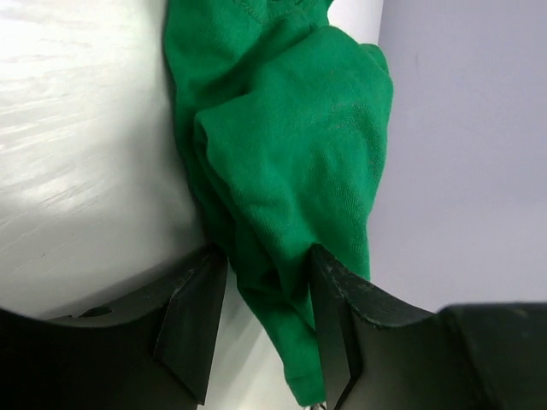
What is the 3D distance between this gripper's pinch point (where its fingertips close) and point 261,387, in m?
0.156

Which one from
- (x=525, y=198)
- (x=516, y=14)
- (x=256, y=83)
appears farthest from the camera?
(x=525, y=198)

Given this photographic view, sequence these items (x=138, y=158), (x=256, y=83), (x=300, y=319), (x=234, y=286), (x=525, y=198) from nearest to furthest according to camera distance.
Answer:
(x=138, y=158) < (x=256, y=83) < (x=300, y=319) < (x=234, y=286) < (x=525, y=198)

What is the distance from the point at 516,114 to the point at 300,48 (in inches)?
26.11

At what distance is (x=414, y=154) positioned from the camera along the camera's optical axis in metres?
0.702

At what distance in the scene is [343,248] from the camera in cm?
13.6

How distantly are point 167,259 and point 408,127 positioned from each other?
2.217 ft

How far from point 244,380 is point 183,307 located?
150mm

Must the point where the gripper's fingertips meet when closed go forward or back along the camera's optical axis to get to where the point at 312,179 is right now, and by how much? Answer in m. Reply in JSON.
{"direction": "back", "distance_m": 0.023}

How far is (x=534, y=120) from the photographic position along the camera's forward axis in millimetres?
601

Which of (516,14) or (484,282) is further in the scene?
(484,282)

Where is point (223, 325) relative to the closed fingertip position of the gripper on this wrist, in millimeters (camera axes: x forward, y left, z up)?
(18, 20, -42)

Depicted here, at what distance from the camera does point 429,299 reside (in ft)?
2.747

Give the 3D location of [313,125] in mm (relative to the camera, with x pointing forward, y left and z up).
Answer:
(121, -13, 30)

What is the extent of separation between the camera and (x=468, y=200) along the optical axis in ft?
2.303

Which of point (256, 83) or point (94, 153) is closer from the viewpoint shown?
point (94, 153)

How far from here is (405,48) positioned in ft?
2.051

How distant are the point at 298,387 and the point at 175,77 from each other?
0.139 m

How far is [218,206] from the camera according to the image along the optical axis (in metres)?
0.127

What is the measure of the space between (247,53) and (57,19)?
6.2 cm

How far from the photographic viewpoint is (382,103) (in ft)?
0.470

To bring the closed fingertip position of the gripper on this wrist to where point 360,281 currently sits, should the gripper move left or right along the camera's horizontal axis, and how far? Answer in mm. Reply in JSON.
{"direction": "right", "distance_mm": 30}

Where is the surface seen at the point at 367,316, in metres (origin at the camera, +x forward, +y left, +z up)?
(0.067, -0.018, -0.021)

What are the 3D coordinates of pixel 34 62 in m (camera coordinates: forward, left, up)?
(0.061, 0.044, 0.027)

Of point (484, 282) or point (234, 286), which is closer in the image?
point (234, 286)

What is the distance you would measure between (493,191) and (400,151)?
20.2 centimetres

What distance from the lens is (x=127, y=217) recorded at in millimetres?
91
